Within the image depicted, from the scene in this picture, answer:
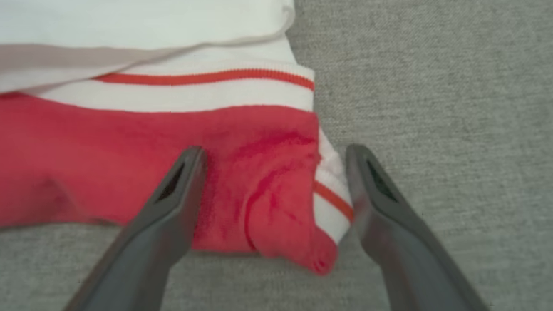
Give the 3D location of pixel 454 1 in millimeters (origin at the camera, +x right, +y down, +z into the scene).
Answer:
(70, -61, 137)

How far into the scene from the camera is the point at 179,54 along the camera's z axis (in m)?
0.114

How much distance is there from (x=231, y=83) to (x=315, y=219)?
4.8 cm

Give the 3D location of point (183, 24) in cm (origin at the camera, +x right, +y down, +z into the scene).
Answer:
(-3.1, -4.4, 11.4)

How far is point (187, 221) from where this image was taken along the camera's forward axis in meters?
0.087

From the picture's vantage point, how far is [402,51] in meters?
0.127

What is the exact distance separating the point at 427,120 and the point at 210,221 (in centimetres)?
7.5

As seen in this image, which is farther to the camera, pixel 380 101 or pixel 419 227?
pixel 380 101

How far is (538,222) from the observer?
0.335 feet

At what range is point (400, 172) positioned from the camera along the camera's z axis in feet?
0.356

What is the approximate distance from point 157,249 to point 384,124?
78mm

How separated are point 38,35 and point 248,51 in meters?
0.065

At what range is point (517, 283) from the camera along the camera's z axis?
97mm

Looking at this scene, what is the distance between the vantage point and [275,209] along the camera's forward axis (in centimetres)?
9.2

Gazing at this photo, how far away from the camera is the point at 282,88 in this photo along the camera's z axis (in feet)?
0.346

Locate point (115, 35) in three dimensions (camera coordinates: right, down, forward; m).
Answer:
(-0.052, -0.039, 0.109)

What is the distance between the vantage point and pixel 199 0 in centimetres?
11.7

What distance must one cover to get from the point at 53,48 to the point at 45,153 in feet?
0.105

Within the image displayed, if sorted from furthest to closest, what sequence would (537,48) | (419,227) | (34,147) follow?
(537,48) > (34,147) > (419,227)

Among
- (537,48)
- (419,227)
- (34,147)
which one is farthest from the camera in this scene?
(537,48)

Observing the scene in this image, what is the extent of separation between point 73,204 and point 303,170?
0.222 ft

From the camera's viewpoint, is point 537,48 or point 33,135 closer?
point 33,135
